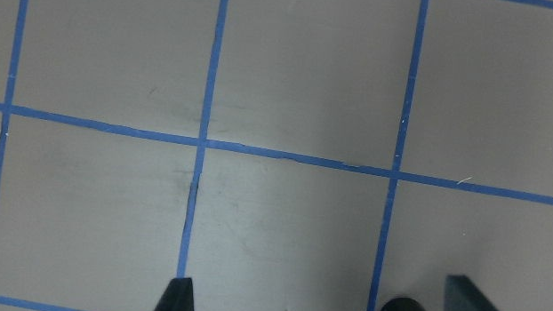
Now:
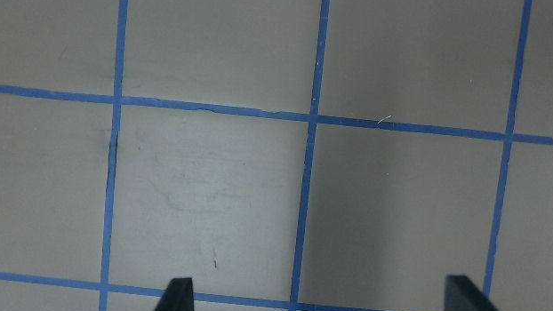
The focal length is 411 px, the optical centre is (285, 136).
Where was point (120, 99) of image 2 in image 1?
[205, 142]
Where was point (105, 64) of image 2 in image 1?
[193, 107]
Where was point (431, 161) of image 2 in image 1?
[507, 224]
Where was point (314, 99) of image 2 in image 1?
[397, 156]
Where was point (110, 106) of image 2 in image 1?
[194, 148]
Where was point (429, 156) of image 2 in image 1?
[506, 219]
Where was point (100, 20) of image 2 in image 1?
[192, 64]
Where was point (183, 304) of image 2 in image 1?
on the gripper
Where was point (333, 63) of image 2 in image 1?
[418, 122]
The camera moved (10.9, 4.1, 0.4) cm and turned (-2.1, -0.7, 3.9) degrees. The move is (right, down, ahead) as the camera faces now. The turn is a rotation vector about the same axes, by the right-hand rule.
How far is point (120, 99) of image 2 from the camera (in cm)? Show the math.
Same point in image 1: (205, 142)
Lens distortion: small
Corrected for the turn = (205, 142) rotated by (2.1, 0.7, -3.9) degrees = (210, 132)
Parallax in x = 210 - 120 = 90 px
Pixels from centre = 210 - 285 = -75 px
Depth = (focal length * move right - pixels from centre * move ahead) / parallax = (411 * 10.9 - (-75) * 0.4) / 90 = (4479.9 - (-30)) / 90 = 4509.9 / 90 = 50.1 cm
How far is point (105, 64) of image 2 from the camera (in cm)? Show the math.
Same point in image 1: (193, 107)
Lens distortion: small
Corrected for the turn = (193, 107) rotated by (2.1, 0.7, -3.9) degrees = (196, 98)
Parallax in x = 196 - 105 = 91 px
Pixels from centre = 196 - 285 = -89 px
Depth = (focal length * move right - pixels from centre * move ahead) / parallax = (411 * 10.9 - (-89) * 0.4) / 91 = (4479.9 - (-35.6)) / 91 = 4515.5 / 91 = 49.6 cm
